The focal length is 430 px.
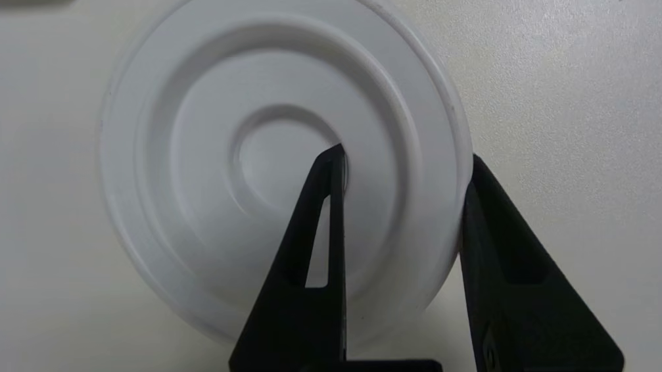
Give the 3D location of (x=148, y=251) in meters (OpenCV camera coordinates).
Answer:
(-0.072, 0.026, 0.174)

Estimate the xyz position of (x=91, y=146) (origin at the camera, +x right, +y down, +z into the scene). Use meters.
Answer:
(-0.110, -0.019, 0.202)

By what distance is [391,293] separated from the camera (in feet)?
0.487

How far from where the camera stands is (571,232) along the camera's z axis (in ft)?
0.509

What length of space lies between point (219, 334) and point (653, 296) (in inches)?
6.51

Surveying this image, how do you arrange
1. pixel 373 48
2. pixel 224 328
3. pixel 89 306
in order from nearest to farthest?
pixel 373 48 < pixel 224 328 < pixel 89 306

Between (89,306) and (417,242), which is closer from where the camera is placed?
(417,242)

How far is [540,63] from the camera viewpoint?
0.152 metres

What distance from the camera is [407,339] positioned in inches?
6.88

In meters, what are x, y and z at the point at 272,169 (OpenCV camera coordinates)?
(-0.024, -0.007, 0.177)

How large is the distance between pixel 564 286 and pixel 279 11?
118 millimetres

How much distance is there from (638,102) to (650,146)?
0.017 meters

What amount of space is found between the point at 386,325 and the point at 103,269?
0.454 feet

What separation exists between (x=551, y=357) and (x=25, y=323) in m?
0.240

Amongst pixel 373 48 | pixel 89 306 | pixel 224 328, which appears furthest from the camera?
pixel 89 306

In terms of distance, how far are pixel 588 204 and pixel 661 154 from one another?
0.102ft

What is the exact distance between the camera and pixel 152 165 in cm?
16.9

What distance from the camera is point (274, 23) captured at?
0.467 ft

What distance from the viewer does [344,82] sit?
0.150 metres

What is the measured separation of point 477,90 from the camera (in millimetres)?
159

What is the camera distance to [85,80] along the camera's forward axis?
200 millimetres

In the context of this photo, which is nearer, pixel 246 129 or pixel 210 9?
pixel 210 9
